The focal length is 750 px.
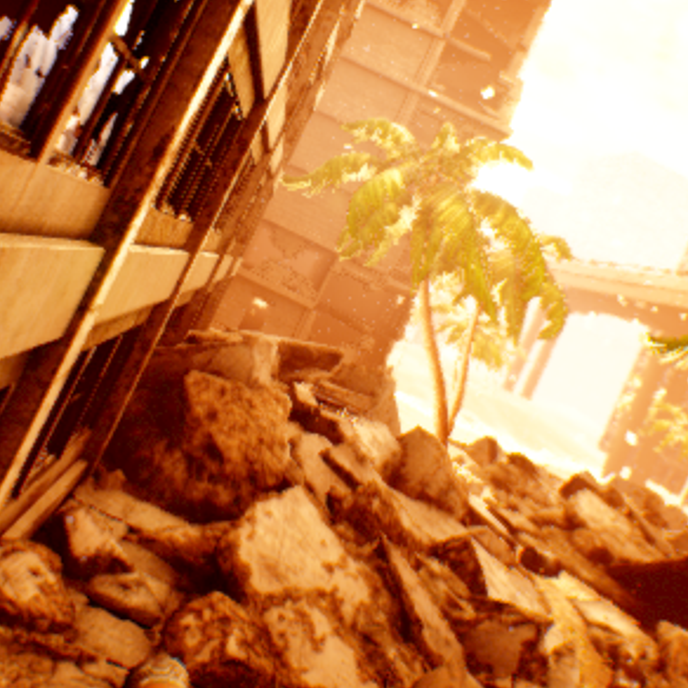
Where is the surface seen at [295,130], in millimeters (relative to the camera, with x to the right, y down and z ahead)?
(-1352, -5845, 19703)

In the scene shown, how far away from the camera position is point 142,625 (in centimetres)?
808

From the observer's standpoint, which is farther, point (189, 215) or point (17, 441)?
point (189, 215)

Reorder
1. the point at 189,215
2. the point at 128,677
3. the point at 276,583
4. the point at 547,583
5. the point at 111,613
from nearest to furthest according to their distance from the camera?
the point at 128,677 < the point at 111,613 < the point at 276,583 < the point at 189,215 < the point at 547,583

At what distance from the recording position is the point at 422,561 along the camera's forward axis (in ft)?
37.6

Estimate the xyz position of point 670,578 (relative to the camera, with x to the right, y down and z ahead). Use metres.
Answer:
(7.56, 5.25, 19.66)

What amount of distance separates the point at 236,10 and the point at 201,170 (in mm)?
3457

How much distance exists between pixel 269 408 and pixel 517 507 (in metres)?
12.6

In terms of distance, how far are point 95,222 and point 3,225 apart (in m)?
1.60

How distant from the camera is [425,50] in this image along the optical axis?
37749 millimetres

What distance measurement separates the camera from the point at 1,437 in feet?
17.1

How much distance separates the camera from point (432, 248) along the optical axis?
22955 millimetres

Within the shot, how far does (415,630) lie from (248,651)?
2.63 metres

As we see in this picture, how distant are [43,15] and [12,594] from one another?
33.2 ft

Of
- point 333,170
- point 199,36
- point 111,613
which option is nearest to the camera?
point 199,36

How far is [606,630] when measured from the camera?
1706cm

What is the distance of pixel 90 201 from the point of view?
4.61m

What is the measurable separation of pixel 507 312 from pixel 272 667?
22.7 metres

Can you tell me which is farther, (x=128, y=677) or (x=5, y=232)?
(x=128, y=677)

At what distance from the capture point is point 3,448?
5227 mm

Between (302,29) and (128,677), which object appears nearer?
(128,677)

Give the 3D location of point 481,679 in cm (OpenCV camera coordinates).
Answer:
(140, 344, 890)

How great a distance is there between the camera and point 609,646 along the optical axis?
16.4 metres
